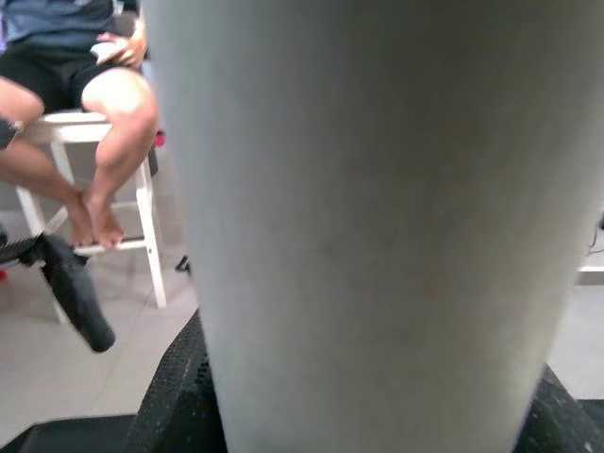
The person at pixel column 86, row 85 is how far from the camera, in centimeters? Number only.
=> 100.8
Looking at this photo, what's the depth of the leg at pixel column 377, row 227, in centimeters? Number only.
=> 5.3
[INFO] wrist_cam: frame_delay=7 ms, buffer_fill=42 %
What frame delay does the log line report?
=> The log line reports a frame delay of 7 ms.
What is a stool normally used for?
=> Sitting on
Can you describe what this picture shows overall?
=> A large, smooth grey object, slightly out of focus, fills the middle of the view and tapers toward the bottom. Behind it is an indoor space with a pale floor, where a barefoot person in dark shorts is on a white stool. Dark gripper parts show along the bottom edge.
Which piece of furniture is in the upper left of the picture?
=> A white stool
